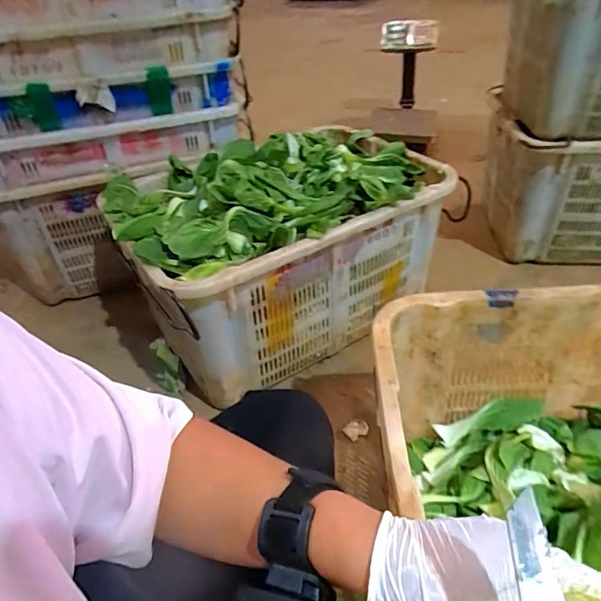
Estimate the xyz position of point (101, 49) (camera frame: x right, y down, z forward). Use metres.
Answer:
(-0.406, -0.511, 0.959)

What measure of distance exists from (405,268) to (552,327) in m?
0.40

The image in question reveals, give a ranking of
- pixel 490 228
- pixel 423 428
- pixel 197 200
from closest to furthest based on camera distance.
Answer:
pixel 423 428 → pixel 197 200 → pixel 490 228

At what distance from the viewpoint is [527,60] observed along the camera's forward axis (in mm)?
1115

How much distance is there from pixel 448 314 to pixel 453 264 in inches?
30.06

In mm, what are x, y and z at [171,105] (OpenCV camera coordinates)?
(-291, -441, 1061)

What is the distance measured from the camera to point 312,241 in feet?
2.67

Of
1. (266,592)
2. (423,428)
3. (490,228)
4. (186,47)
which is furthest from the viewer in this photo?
(490,228)

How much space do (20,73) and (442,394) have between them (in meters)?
1.01

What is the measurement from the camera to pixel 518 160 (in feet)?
3.96

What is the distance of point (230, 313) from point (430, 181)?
0.52m

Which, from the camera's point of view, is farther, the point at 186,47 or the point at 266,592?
the point at 186,47

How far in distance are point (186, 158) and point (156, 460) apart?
944 millimetres

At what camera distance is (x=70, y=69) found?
3.121ft

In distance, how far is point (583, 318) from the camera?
70.2cm

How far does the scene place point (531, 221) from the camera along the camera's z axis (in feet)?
4.05

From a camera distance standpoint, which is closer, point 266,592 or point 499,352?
point 266,592

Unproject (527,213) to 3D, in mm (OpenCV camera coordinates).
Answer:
(601, -229, 1242)

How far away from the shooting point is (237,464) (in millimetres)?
336

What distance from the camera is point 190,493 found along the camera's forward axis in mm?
331

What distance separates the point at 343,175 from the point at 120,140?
0.51 meters

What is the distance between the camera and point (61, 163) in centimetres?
104.3
